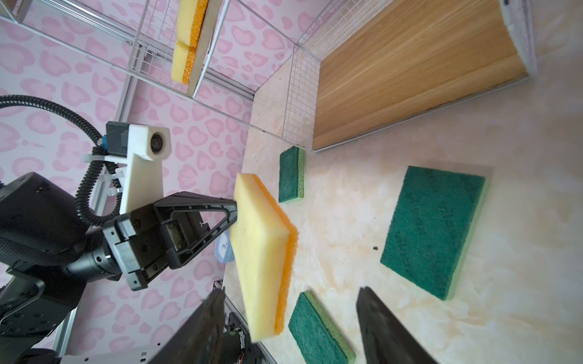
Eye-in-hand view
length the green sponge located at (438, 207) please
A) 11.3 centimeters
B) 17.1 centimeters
A)
